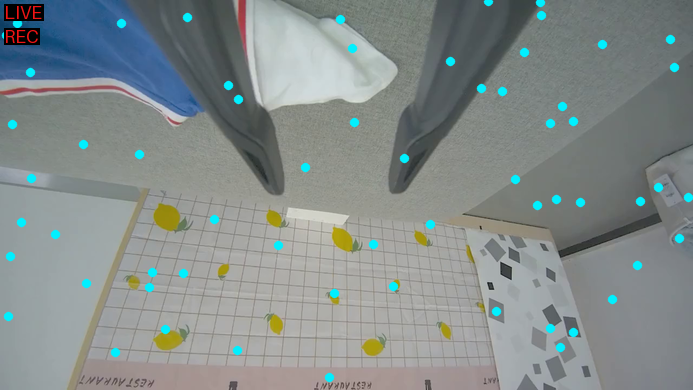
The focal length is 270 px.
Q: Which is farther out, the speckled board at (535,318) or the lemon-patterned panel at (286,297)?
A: the speckled board
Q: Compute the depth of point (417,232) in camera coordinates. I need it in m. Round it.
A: 1.12 meters
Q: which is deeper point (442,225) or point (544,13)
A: point (442,225)
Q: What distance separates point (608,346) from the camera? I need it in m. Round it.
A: 1.34 meters
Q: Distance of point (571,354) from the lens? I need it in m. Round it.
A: 1.05 meters
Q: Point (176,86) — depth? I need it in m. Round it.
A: 0.22 meters
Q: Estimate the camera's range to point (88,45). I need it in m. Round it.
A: 0.18 meters
